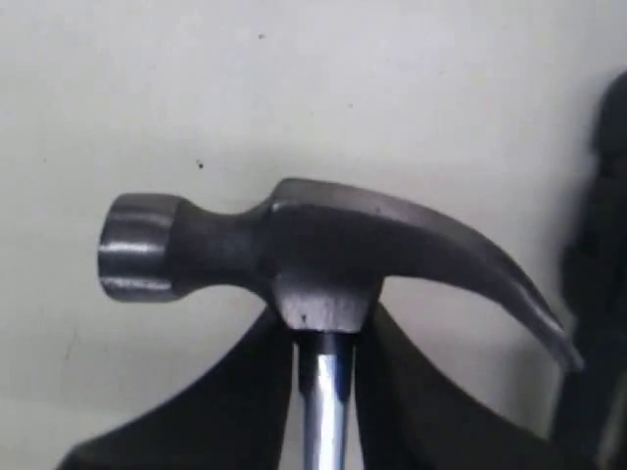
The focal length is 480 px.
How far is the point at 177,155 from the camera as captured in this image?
156mm

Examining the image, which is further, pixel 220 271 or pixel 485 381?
pixel 485 381

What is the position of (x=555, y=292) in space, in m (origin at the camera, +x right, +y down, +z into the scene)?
(0.083, 0.027, 0.166)

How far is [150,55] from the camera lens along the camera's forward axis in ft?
0.488

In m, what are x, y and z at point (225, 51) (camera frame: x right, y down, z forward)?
(-0.027, -0.050, 0.150)

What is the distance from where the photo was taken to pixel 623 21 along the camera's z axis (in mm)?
154

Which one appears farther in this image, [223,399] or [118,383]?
[118,383]

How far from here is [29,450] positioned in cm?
17.4

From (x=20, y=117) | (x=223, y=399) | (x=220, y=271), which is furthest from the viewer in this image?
(x=20, y=117)

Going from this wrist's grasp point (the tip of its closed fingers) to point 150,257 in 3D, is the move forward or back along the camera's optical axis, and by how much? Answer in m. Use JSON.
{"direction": "back", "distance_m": 0.025}

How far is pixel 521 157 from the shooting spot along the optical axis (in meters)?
0.164

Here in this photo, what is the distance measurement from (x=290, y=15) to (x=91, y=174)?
8.1cm

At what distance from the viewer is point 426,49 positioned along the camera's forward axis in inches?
6.04

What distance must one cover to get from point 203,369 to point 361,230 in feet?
0.344

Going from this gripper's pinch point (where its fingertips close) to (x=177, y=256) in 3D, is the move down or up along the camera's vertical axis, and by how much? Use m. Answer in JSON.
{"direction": "up", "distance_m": 0.025}

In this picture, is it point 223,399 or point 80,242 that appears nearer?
point 223,399

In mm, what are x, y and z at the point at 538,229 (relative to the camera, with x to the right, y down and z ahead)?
(79, 5, 170)

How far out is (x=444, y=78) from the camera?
0.156 meters

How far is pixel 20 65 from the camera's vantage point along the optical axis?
14.7 centimetres

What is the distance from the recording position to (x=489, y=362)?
180 millimetres

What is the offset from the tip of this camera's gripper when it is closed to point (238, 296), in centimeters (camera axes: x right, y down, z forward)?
(-2.7, -0.5, 4.8)

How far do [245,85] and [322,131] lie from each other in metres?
0.028

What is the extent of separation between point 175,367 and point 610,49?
0.181 meters

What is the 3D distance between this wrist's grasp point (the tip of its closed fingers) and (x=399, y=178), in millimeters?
68

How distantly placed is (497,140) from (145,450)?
0.143 m

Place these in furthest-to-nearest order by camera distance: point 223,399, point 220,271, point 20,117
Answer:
point 20,117, point 220,271, point 223,399

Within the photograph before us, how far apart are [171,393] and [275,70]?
0.119 meters
